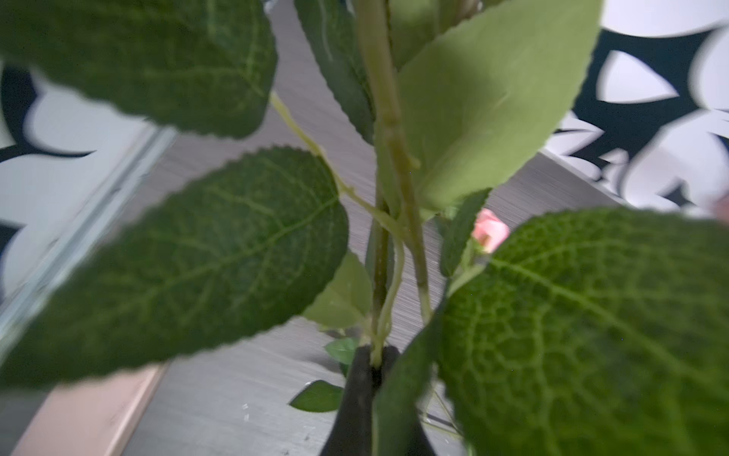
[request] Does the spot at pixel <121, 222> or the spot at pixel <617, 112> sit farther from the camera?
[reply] The spot at pixel <617, 112>
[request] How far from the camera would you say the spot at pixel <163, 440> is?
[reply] 10.2 inches
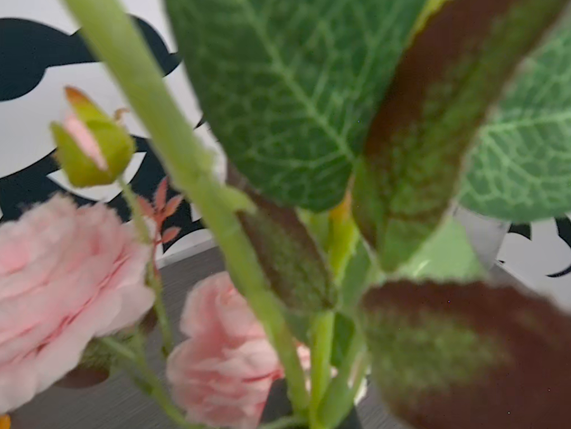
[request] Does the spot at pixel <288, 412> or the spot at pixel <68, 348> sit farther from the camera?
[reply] The spot at pixel <68, 348>
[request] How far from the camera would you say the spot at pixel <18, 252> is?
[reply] 5.1 inches
